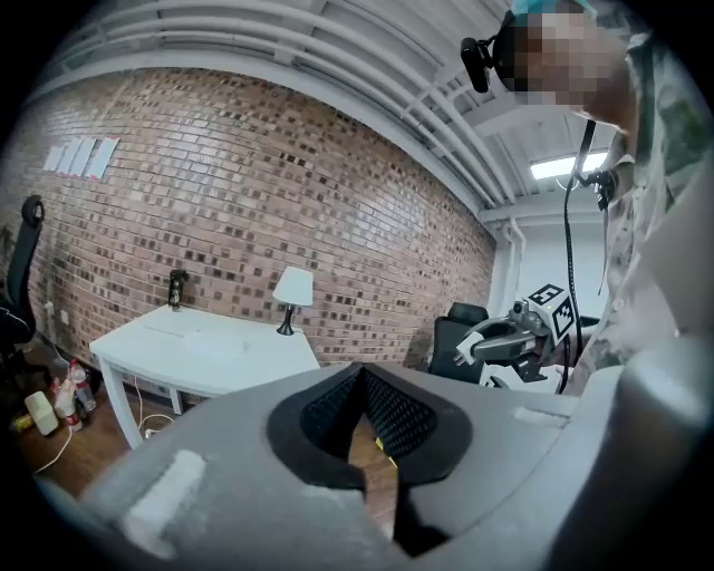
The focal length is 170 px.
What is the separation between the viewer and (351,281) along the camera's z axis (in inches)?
44.92

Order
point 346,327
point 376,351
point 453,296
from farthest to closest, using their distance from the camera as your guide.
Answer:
1. point 453,296
2. point 376,351
3. point 346,327

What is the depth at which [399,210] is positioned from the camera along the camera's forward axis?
128.1cm

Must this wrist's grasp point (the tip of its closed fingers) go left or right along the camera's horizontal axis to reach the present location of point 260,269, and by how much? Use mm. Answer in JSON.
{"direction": "left", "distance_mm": 554}

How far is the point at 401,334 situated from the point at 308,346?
0.898m

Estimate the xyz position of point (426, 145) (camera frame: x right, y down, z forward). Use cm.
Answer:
(70.4, -141.5, 137.8)

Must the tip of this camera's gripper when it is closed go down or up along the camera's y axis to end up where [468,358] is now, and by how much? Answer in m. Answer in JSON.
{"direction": "down", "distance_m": 0.066}

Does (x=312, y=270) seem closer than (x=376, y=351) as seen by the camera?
Yes

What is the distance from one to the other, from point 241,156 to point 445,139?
164.6 cm

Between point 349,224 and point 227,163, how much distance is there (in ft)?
2.778

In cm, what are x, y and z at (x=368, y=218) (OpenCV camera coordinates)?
(7.4, -46.3, 115.5)

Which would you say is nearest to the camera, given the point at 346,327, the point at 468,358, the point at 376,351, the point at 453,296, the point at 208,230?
the point at 468,358

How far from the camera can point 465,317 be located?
1.255 meters

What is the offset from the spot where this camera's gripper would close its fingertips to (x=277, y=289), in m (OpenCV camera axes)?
(-0.413, -0.020, 0.683)

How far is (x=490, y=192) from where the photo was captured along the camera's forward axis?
1.654 metres

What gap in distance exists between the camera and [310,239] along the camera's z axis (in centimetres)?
98.1

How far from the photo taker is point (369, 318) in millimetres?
1240

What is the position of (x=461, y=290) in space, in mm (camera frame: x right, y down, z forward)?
(1241, 95, 1844)

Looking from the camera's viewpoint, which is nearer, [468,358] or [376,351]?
[468,358]

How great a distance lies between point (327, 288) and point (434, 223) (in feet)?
3.934

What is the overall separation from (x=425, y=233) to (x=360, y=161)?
829mm

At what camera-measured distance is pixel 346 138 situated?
100.2cm

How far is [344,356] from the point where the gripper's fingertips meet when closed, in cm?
116.9

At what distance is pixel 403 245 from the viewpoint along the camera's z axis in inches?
52.27

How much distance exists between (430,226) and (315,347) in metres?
1.417

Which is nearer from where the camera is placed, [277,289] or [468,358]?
[468,358]

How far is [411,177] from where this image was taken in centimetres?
131.5
